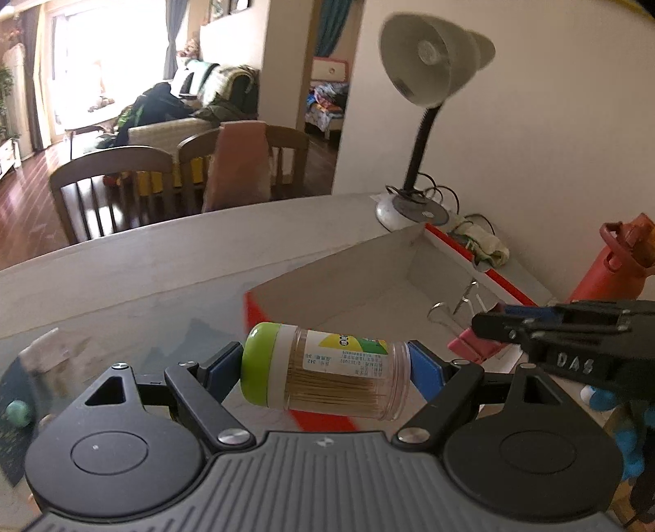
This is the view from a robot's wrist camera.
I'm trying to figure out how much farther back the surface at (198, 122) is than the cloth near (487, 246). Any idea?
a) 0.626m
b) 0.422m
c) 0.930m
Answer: c)
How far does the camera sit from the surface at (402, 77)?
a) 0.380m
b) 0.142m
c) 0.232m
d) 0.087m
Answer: a)
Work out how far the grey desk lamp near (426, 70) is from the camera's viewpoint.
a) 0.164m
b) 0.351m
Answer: b)
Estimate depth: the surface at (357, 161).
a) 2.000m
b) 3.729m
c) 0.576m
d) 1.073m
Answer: d)
